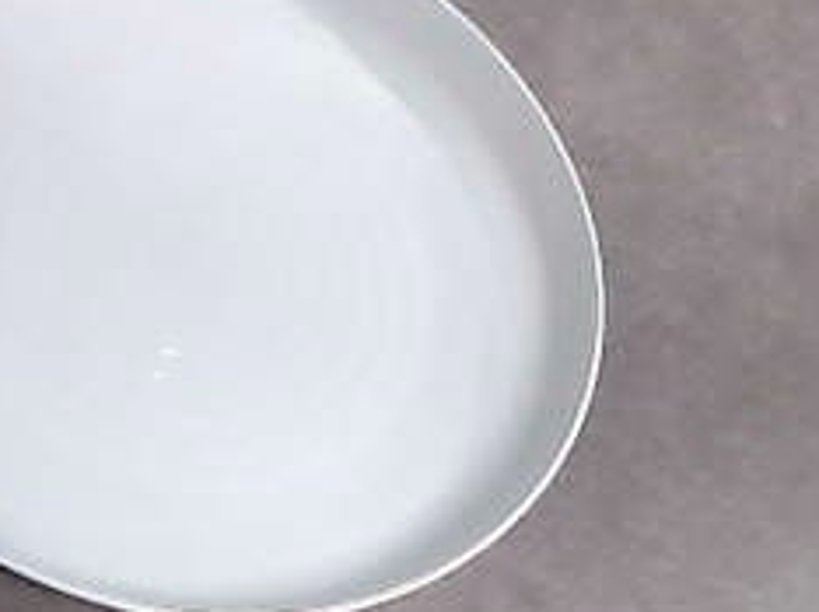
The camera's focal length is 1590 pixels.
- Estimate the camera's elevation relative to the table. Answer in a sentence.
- It's 12 inches up.
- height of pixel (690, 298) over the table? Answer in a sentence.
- Its height is 0 inches.
